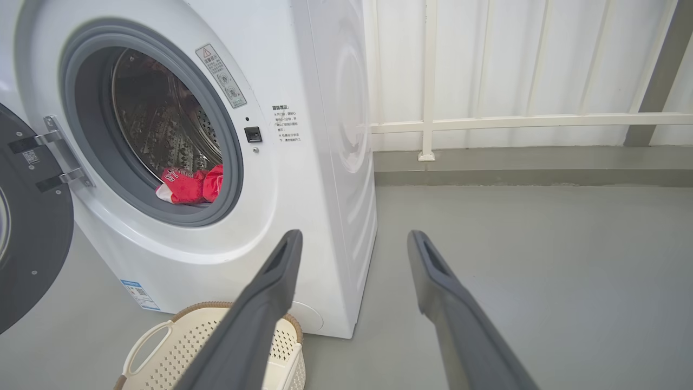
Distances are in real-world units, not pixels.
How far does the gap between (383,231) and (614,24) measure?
105.7cm

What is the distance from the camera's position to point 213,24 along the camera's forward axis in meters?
0.288

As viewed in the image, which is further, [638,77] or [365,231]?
[638,77]

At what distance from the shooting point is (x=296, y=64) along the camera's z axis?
0.292 metres

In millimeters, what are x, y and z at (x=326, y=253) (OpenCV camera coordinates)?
(-29, 95, 422)

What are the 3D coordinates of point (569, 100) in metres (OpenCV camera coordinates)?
(0.857, -0.356, 0.978)

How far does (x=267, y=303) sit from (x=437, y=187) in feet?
3.544

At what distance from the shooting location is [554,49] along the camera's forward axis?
910mm

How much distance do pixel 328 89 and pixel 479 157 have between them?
95.2 cm

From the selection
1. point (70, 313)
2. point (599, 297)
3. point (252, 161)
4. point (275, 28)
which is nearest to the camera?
point (275, 28)

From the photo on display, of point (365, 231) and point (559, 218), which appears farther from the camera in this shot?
point (559, 218)

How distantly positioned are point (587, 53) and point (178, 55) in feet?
4.116

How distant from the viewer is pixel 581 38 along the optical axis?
0.879 m

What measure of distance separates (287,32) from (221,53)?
10.0 cm

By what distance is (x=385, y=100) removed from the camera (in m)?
1.069

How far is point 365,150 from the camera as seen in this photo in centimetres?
62.3

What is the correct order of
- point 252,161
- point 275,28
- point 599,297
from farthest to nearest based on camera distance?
point 599,297 > point 252,161 > point 275,28

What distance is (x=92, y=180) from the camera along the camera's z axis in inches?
19.32

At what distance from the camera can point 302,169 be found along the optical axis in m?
0.355

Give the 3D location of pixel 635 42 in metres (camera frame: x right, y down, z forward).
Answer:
(1.005, -0.523, 0.845)

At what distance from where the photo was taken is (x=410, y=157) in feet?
3.829

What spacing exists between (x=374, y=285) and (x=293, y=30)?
58.2 centimetres

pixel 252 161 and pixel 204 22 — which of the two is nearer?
pixel 204 22
